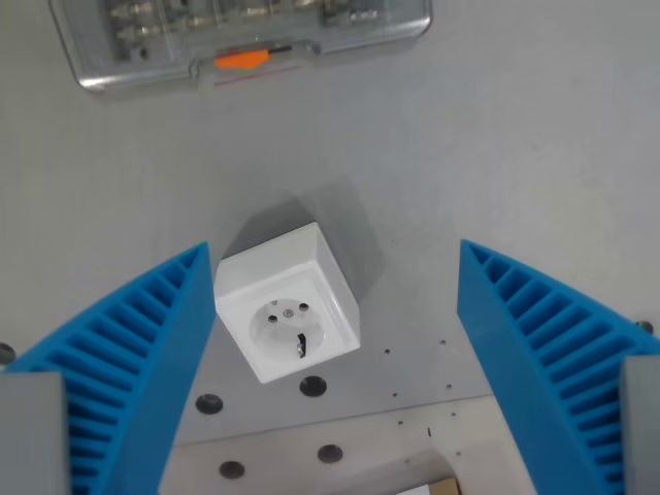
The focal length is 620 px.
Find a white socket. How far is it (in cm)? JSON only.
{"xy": [285, 301], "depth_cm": 33.6}
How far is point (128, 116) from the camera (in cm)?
32.4
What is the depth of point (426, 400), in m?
0.415
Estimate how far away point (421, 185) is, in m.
0.345
